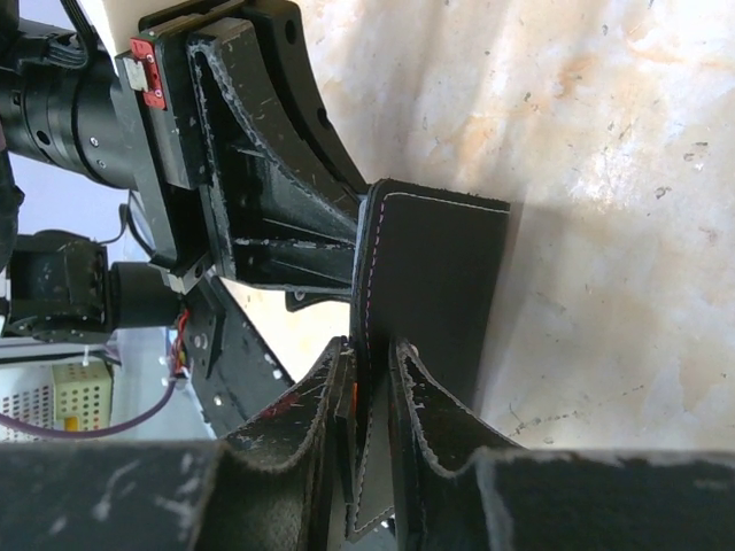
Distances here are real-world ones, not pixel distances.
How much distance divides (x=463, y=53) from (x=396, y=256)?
0.351 feet

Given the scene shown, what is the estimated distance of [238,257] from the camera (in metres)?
0.203

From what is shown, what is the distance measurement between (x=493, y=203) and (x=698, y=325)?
0.237 feet

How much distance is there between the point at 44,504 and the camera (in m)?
0.032

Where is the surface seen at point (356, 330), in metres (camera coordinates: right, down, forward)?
(-0.003, 0.015, 0.140)

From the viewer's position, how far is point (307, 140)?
18.7 centimetres

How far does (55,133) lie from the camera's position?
7.53 inches

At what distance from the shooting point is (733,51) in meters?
0.123

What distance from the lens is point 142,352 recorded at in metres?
0.658

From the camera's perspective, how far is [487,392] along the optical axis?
0.626 feet

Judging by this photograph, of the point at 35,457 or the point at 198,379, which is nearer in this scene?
the point at 35,457

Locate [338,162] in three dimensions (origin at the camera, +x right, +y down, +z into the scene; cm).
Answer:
(-1.1, -4.4, 19.3)

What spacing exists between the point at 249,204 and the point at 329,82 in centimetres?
12.3

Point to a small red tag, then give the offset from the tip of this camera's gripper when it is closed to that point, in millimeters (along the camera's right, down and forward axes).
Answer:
(154, 85), offset (-65, -78, 1)

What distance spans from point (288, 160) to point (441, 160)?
0.070 m

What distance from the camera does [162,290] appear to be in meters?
0.458

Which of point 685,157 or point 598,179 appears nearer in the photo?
point 685,157

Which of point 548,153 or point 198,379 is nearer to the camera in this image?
point 548,153
